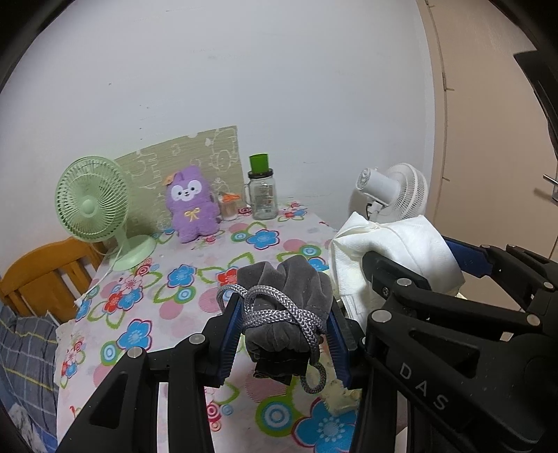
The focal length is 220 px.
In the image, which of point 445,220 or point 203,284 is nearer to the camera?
point 203,284

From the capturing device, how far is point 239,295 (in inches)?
4.12

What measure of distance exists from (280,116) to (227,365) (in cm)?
72.7

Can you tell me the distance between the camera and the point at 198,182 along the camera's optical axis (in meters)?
0.58

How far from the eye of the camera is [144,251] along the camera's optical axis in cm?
52.5

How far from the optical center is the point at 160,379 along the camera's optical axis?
0.06 m

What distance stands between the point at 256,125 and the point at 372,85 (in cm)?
53.6

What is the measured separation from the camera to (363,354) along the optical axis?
0.07 metres

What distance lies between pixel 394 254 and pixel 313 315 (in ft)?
0.21

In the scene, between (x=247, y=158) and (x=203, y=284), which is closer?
(x=203, y=284)

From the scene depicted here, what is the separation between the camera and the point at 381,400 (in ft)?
0.15

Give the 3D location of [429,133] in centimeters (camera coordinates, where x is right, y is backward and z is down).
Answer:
(80.6, -84.7, -59.8)

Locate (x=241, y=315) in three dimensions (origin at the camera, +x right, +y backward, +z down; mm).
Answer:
(-19, -98, 35)

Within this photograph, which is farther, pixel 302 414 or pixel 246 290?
pixel 302 414

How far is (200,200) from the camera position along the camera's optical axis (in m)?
0.56

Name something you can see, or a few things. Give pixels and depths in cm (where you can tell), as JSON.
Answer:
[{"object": "grey velvet pouch", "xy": [286, 296], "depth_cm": 8.9}, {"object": "white bag", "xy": [391, 247], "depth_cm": 11.5}, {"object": "purple plush toy", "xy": [190, 206], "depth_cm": 54.8}, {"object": "green desk fan", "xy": [92, 206]}, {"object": "green lid", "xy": [259, 163], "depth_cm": 55.4}, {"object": "wooden chair", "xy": [45, 272]}]

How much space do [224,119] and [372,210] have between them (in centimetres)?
62.0

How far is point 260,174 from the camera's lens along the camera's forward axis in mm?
565
